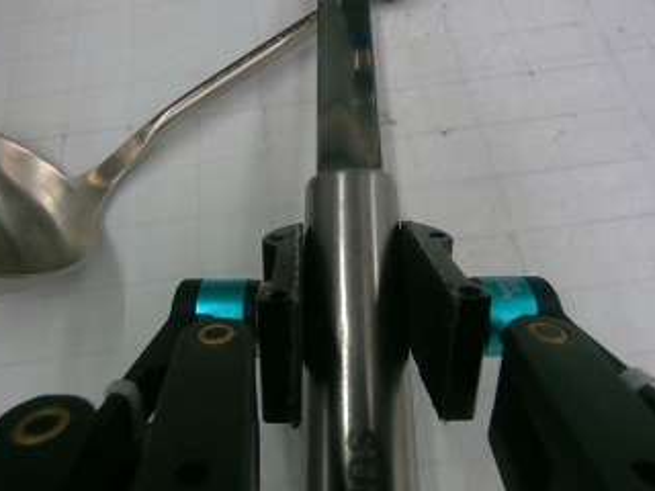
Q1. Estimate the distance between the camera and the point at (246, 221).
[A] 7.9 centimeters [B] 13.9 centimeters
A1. [B] 13.9 centimeters

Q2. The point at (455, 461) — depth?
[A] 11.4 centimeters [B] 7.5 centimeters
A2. [A] 11.4 centimeters

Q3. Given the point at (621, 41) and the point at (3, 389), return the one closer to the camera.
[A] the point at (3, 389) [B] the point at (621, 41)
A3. [A] the point at (3, 389)

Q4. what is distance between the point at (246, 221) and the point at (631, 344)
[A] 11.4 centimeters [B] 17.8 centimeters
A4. [A] 11.4 centimeters

